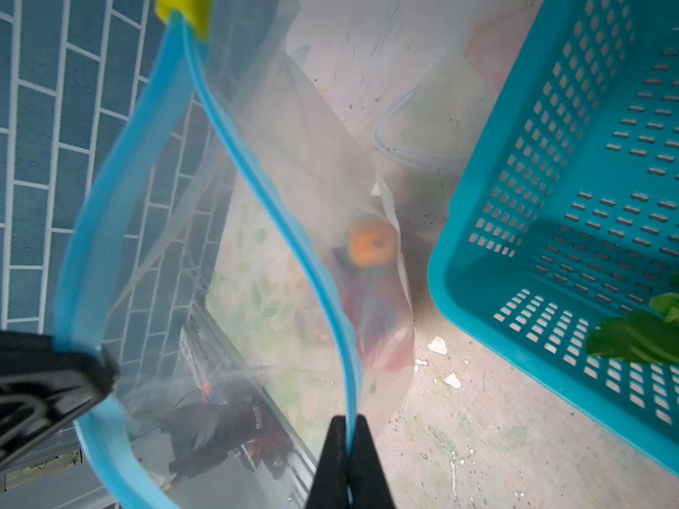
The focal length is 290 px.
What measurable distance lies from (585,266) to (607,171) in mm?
71

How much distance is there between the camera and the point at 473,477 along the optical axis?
0.902 feet

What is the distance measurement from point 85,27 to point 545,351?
0.634m

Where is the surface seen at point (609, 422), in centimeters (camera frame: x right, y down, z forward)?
(13.7, 8.0, 13.9)

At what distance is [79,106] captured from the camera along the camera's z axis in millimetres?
437

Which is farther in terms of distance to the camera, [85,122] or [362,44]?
[85,122]

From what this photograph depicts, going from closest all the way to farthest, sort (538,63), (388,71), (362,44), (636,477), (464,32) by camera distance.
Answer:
(538,63)
(636,477)
(464,32)
(388,71)
(362,44)

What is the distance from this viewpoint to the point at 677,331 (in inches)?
6.53

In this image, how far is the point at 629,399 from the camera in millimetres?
147

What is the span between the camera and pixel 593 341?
0.178 m

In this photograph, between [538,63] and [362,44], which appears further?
[362,44]

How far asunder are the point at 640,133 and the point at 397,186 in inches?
8.05

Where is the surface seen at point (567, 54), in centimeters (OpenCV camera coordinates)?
(14.0, -11.5, 17.8)

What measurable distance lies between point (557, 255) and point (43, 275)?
0.713 metres

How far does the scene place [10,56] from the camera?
0.380 meters

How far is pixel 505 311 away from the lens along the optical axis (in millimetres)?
200

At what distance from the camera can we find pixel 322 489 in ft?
0.207
